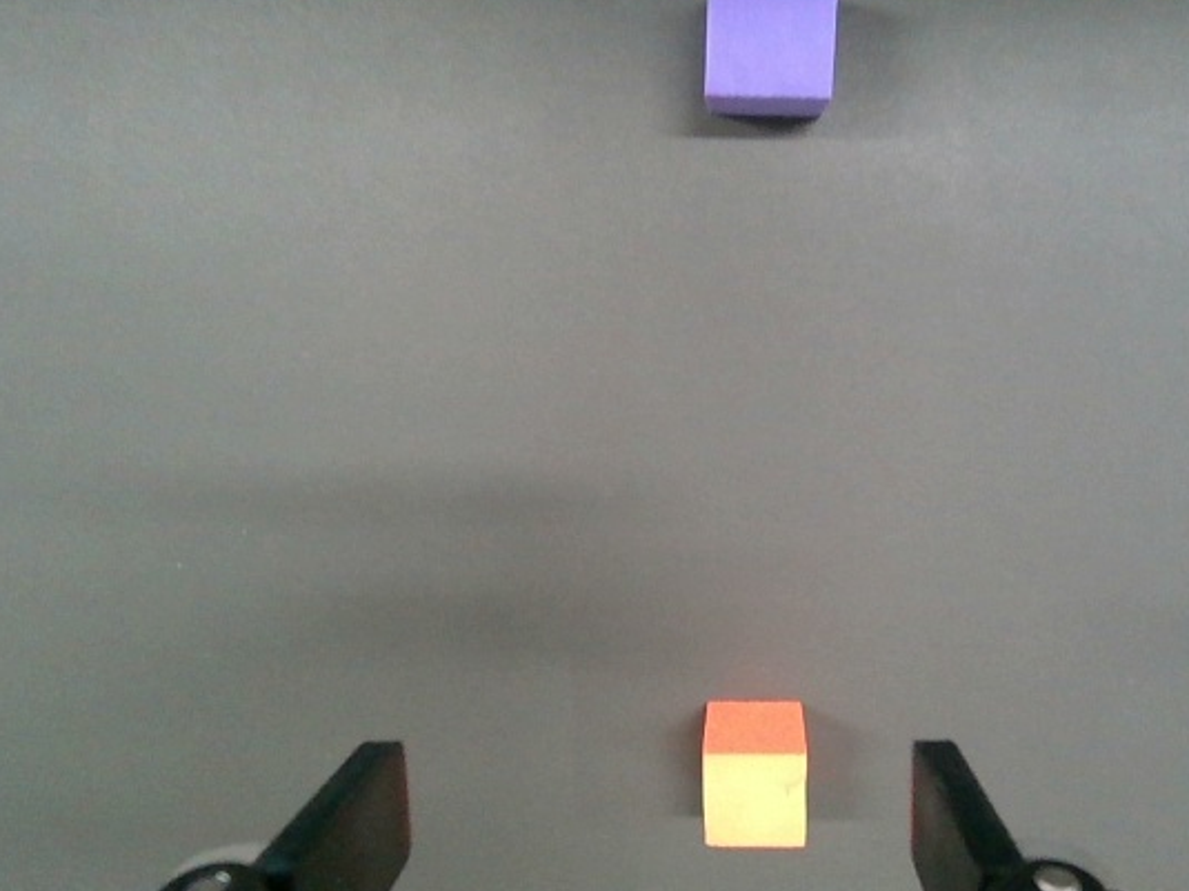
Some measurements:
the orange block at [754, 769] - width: 0.062 metres.
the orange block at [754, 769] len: 0.087 metres.
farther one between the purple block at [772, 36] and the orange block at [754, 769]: The orange block.
